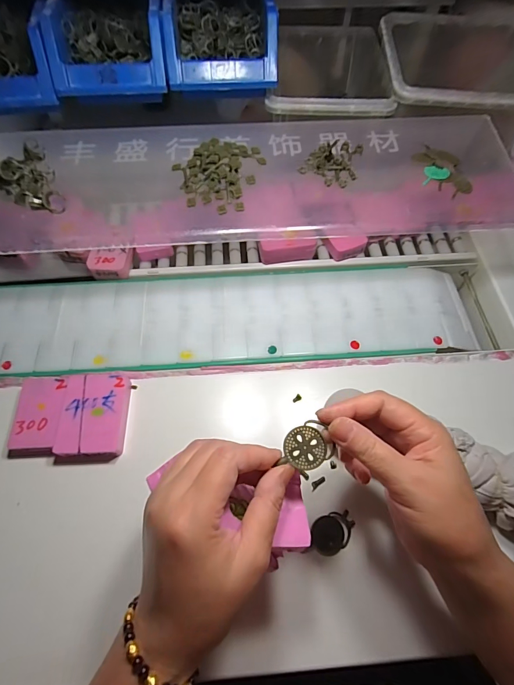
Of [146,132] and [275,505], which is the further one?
[146,132]

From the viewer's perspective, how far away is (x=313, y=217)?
0.478 metres

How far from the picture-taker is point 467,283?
0.483 metres

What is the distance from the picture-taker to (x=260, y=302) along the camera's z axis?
0.424 meters

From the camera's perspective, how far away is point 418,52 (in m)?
0.541

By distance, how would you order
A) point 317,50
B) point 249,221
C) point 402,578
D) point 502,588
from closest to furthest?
point 502,588 < point 402,578 < point 249,221 < point 317,50

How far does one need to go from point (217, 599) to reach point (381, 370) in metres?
0.283

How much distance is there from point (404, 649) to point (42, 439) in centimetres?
35.9

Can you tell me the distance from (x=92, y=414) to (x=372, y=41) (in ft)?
2.009

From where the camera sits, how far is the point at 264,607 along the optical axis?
294 mm

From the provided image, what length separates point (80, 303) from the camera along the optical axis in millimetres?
420

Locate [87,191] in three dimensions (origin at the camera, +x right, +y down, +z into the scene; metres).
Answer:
(-0.238, -0.213, 0.501)

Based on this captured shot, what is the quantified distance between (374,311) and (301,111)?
0.843 ft

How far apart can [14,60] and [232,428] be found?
0.489m

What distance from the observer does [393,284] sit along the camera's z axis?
434 mm

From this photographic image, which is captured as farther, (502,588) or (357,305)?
(357,305)

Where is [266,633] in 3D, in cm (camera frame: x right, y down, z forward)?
(0.8, 23.5, 28.7)

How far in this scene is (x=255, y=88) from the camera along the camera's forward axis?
0.417 metres

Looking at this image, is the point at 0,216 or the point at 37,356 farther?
the point at 0,216

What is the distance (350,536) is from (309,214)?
1.256 ft

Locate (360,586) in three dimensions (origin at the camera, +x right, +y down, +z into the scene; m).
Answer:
(0.088, 0.208, 0.304)

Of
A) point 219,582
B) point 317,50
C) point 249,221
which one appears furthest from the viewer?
point 317,50

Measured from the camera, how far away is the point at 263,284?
43.3 centimetres
